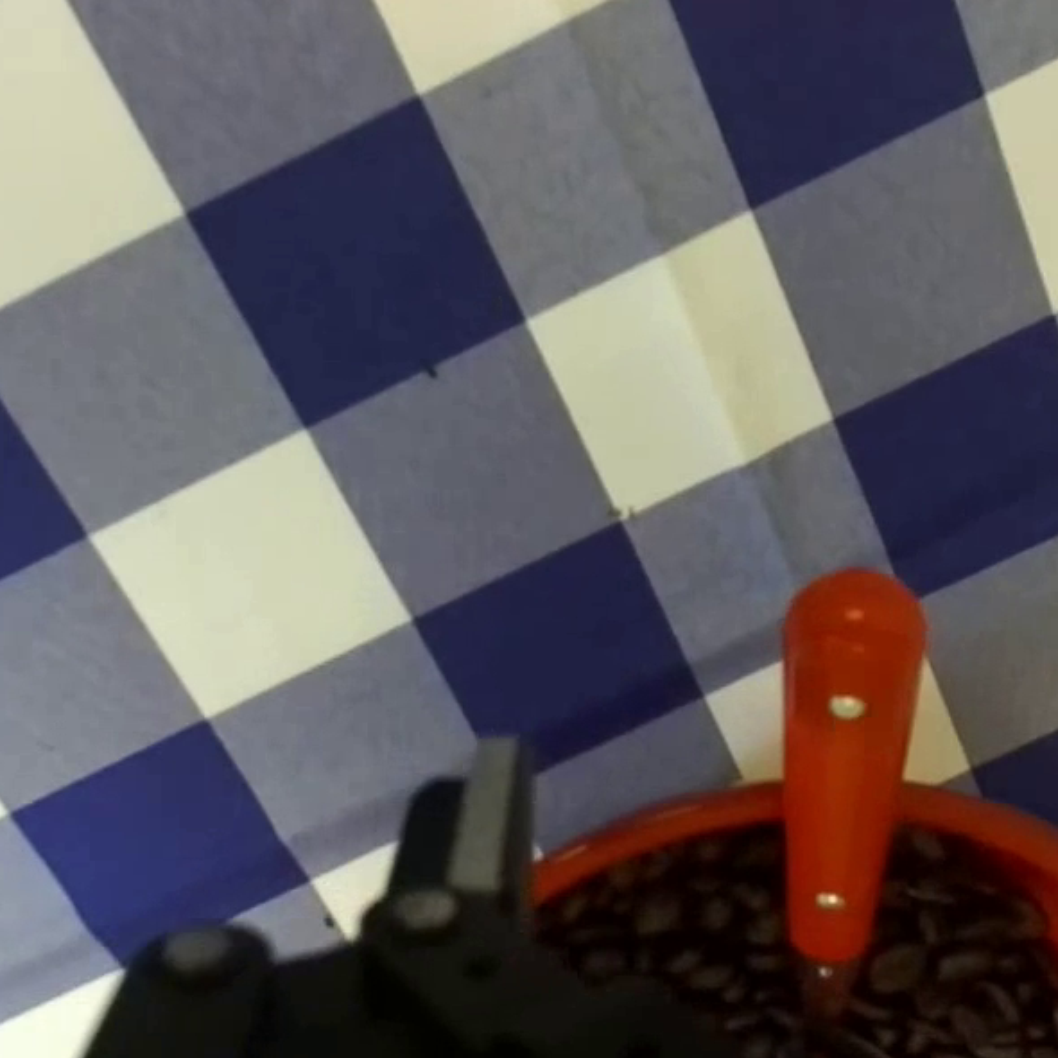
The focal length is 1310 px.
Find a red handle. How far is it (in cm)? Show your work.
Pixel: (832, 863)
Endpoints: (786, 765), (902, 765)
Size in the image = 902 - 786 = 116 px
Actual size ≈ 1.9 cm
Distance from the camera = focal length * actual size / size in the image = 1310 * 1.9 / 116 = 21.5 cm
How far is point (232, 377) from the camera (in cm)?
23.5
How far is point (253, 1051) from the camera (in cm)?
10.1
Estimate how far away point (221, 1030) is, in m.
0.10
